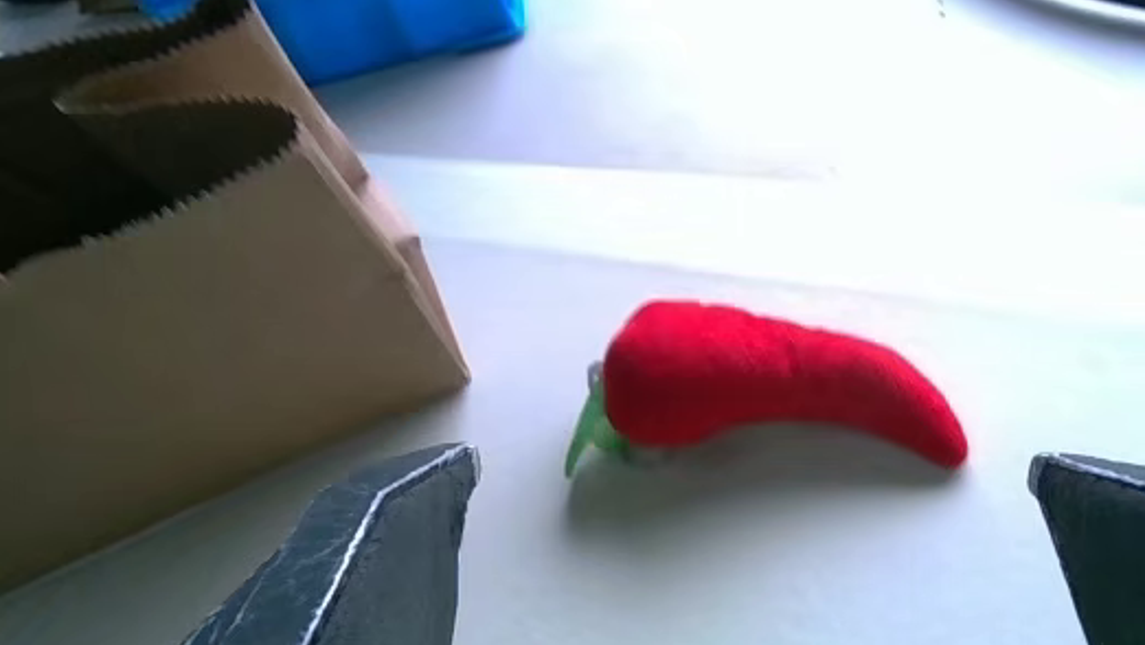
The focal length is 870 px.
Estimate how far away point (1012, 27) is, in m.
0.335
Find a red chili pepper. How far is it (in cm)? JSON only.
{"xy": [692, 371], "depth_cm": 20.0}
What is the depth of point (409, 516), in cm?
8.0
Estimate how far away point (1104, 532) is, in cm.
8.9
